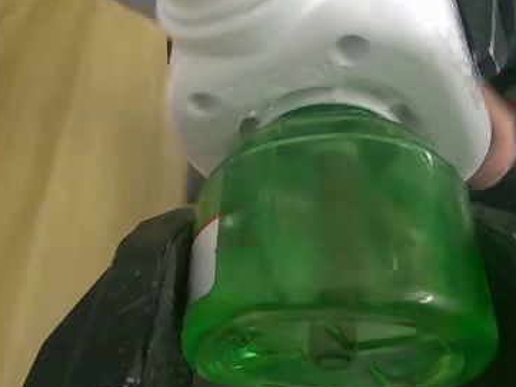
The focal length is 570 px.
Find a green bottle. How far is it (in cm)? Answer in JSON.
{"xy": [340, 289], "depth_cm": 6.6}
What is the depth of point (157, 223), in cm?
8.1
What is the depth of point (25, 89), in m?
0.416
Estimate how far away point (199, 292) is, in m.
0.072
